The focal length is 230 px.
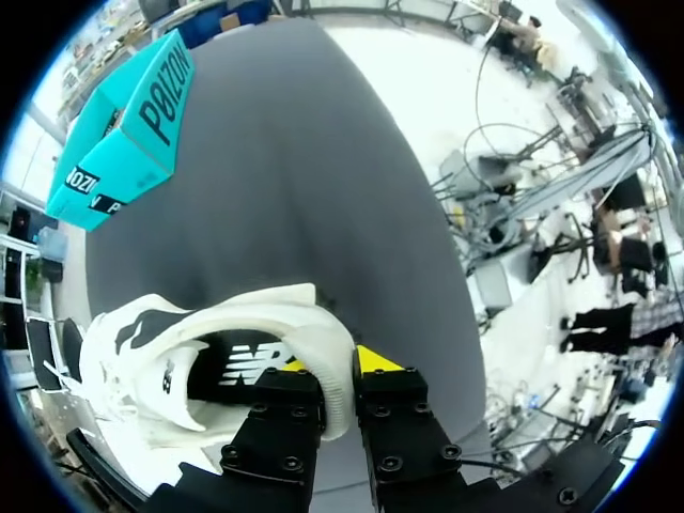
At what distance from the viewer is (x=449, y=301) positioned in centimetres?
29.9

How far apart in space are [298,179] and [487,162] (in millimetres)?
987

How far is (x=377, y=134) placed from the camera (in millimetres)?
328

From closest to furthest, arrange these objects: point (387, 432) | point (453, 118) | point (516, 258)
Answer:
point (387, 432) < point (516, 258) < point (453, 118)

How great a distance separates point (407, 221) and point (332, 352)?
0.828ft

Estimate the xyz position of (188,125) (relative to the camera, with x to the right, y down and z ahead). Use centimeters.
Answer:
(-30.1, -26.7, 30.2)

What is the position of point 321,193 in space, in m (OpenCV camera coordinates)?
(-0.030, -0.095, 0.302)

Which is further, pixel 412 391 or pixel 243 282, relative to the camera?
pixel 243 282

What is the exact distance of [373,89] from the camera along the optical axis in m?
0.35

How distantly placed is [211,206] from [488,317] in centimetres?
136.6

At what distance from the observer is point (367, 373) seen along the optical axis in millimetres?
88

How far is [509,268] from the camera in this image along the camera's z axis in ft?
2.62

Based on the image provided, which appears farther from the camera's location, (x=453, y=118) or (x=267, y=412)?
(x=453, y=118)

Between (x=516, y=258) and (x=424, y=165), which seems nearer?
(x=516, y=258)

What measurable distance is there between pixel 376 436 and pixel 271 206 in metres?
0.29

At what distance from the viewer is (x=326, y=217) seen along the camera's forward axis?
29.8 centimetres

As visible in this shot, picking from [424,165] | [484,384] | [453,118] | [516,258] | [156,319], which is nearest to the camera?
[156,319]

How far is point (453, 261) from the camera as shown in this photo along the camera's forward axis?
308 millimetres

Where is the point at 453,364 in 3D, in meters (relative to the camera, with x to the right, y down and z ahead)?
(0.166, 0.155, 0.286)

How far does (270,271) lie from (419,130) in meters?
1.42

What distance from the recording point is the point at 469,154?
0.83 metres

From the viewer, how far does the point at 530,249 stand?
32.53 inches

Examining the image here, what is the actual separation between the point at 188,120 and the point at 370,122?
359 millimetres
